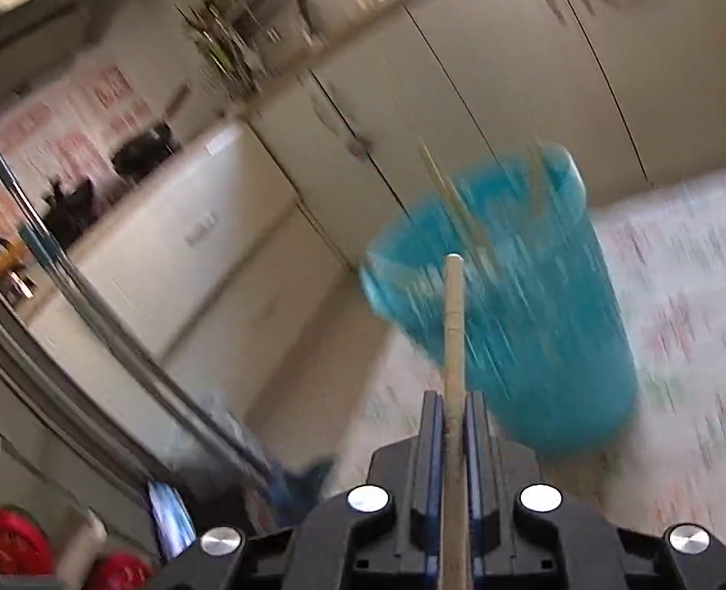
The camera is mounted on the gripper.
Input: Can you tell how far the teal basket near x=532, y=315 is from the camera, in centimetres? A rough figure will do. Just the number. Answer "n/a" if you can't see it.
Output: 20
